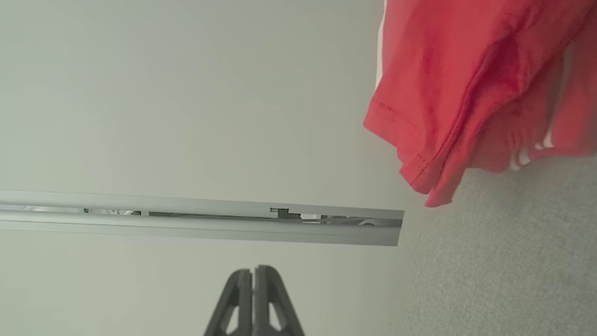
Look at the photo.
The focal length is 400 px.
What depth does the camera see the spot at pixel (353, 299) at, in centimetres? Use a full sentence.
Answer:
Relative to the camera, the spot at pixel (353, 299) sits at a depth of 78.3 cm.
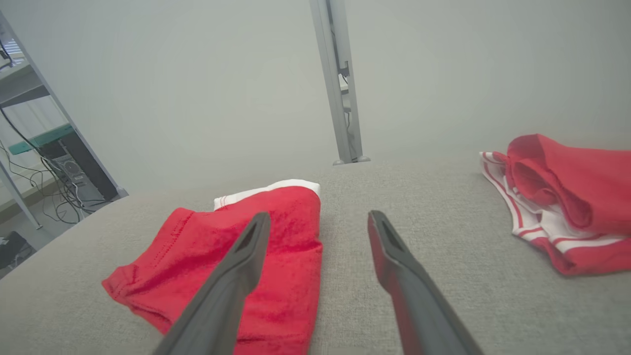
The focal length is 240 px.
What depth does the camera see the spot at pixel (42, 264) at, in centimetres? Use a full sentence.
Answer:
Relative to the camera, the spot at pixel (42, 264) sits at a depth of 37.1 cm.
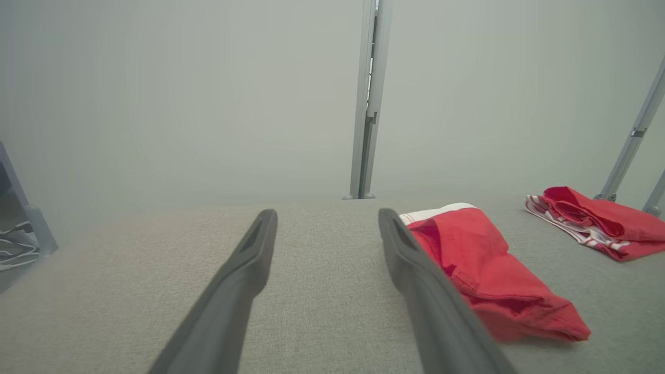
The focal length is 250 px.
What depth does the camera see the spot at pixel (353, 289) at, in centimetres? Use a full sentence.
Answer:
Relative to the camera, the spot at pixel (353, 289) sits at a depth of 27.4 cm.
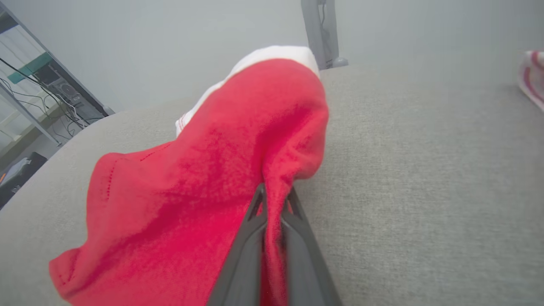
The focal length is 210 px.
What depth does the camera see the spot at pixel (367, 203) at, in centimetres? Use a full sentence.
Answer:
Relative to the camera, the spot at pixel (367, 203) sits at a depth of 13.9 cm.
